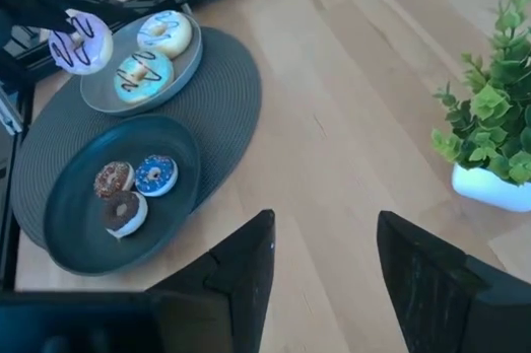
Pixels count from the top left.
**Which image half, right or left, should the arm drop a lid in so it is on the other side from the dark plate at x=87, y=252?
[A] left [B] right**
B

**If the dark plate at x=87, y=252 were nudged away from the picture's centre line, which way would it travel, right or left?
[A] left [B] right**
A

